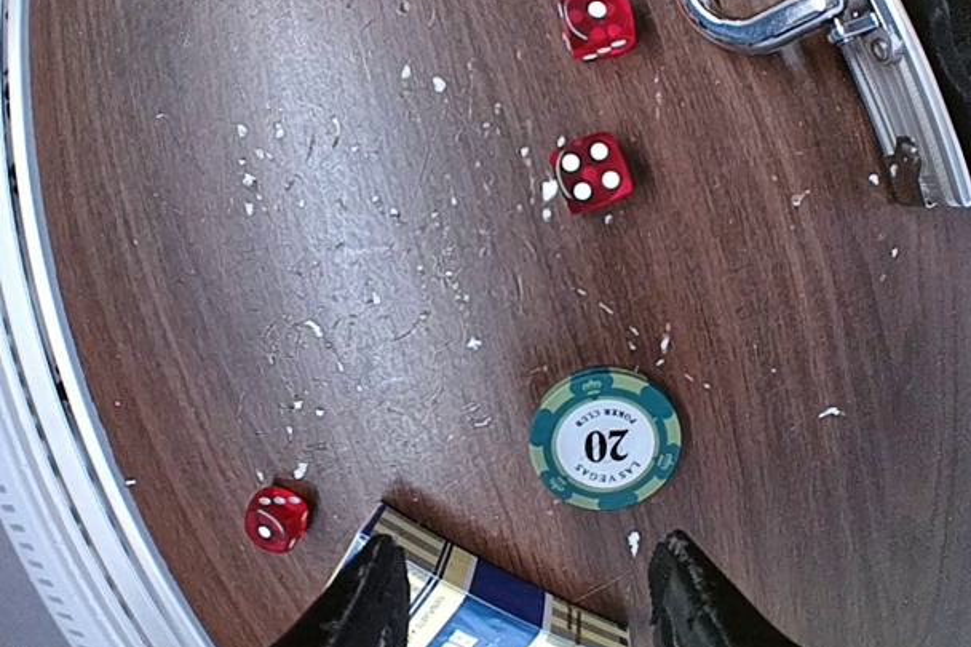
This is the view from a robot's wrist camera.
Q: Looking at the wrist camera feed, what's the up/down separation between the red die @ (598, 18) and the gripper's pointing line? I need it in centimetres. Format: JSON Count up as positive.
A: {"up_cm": 9}
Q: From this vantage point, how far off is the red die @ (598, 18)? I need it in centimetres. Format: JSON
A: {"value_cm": 11}
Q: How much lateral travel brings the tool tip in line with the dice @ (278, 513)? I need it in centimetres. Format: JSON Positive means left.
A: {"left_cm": 7}
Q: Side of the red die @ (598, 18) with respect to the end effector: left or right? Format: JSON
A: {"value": "right"}
